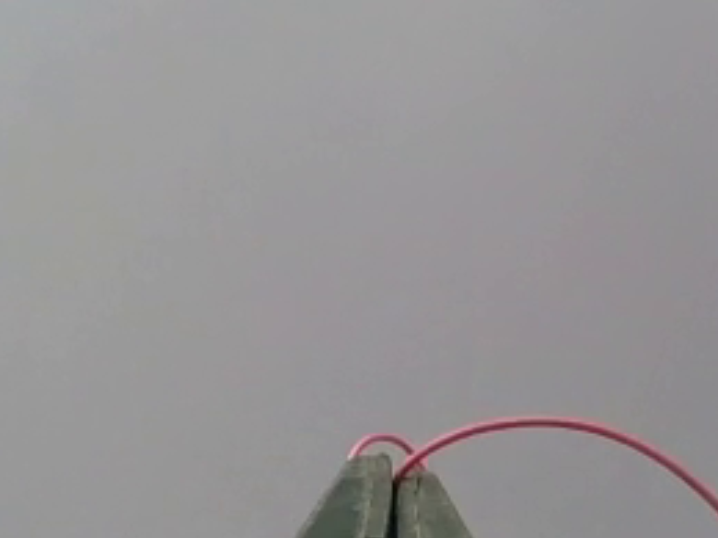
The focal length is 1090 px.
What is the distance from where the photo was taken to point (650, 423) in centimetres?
68.6

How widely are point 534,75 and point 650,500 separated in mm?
288

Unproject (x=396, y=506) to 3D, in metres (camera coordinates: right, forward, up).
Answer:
(0.004, 0.122, -0.027)

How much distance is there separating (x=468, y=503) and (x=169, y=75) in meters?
0.330

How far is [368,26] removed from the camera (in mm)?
722

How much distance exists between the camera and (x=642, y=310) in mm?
701

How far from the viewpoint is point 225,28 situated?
0.714 m

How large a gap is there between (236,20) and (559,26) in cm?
21.3

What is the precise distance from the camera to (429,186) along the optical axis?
27.75 inches

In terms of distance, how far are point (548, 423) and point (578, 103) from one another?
214 mm

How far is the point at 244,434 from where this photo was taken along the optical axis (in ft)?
2.176

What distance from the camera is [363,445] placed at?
0.667m

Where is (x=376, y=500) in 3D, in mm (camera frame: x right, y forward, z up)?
(2, 122, -26)

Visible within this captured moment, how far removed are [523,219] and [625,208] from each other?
7.0 centimetres

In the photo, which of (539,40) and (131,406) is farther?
(539,40)

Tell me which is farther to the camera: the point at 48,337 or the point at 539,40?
the point at 539,40

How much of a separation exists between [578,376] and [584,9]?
24.8 cm

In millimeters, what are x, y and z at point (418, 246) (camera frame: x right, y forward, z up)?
(39, 696, 13)

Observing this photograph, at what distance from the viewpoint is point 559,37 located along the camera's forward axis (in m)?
0.731

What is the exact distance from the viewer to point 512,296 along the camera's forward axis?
0.695 metres
